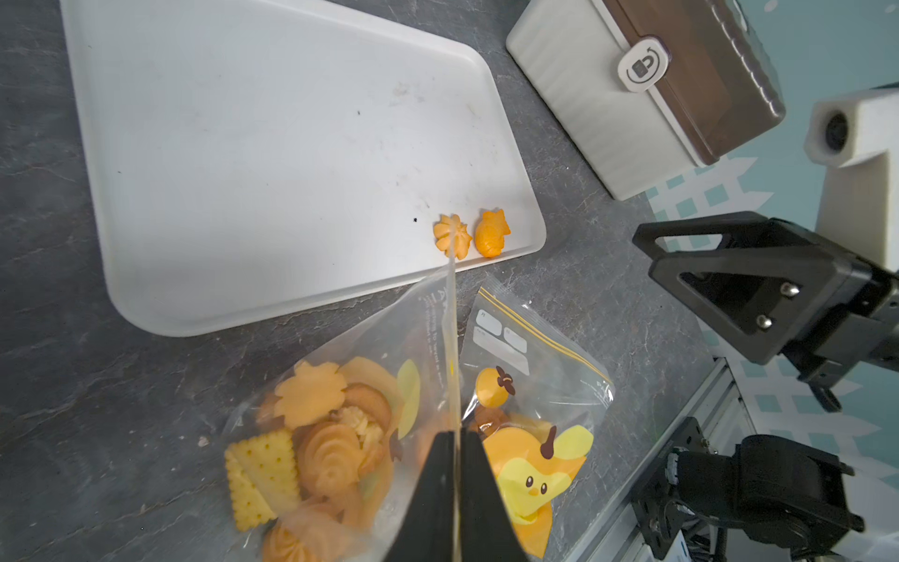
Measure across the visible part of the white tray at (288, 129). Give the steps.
True size ≈ 39.3 cm
Edges: (89, 173), (502, 106)
Apparent size = √((502 - 89)² + (173 - 106)²) = 418 px
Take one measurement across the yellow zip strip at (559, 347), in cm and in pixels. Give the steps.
True size ≈ 16.7 cm
Edges: (479, 291), (610, 382)
Apparent size = √((610 - 479)² + (382 - 291)²) = 160 px
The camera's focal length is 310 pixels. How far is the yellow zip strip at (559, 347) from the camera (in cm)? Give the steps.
Distance from the camera = focal length × true size / apparent size = 310 × 16.7 / 160 = 32.4 cm
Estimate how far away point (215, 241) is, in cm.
20.6
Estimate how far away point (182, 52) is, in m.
0.23
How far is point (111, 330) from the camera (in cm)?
17.1
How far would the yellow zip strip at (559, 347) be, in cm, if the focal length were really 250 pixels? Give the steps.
Distance from the camera = focal length × true size / apparent size = 250 × 16.7 / 160 = 26.1 cm
